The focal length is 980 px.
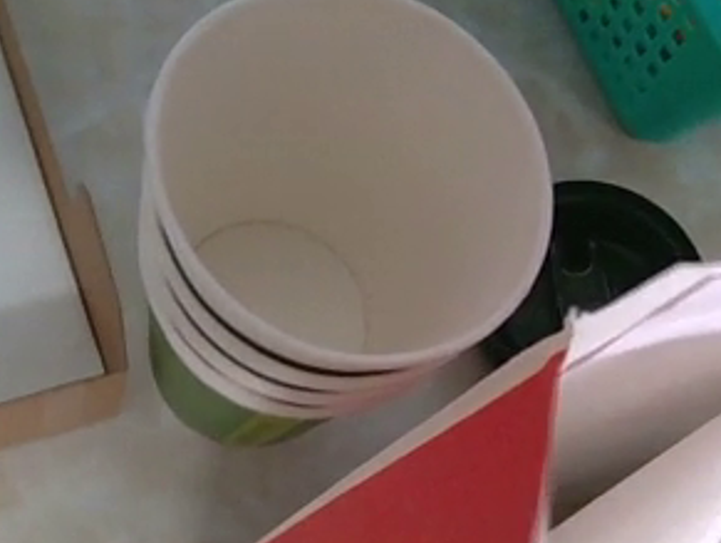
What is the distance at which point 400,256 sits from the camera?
0.947 ft

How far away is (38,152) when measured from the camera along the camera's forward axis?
342mm

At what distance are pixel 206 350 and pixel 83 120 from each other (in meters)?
0.175

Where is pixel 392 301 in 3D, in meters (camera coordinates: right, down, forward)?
(0.010, 0.009, 0.295)

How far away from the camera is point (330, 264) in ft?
1.025

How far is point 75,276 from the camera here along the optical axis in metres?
0.333

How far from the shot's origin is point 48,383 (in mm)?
322

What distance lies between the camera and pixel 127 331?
0.343 m

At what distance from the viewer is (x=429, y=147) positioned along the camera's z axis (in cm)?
25.2

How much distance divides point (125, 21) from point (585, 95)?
0.638 ft

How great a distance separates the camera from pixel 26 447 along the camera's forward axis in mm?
321

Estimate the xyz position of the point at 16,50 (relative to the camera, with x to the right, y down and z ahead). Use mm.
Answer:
(-113, -72, 344)

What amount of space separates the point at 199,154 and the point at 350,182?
53 millimetres

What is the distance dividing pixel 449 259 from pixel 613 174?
192mm

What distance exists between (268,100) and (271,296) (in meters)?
0.079

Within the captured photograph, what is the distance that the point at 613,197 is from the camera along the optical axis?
1.229 ft

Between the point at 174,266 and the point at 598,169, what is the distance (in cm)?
26.3

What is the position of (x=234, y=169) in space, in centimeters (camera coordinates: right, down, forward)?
(-3.3, -2.6, 26.8)
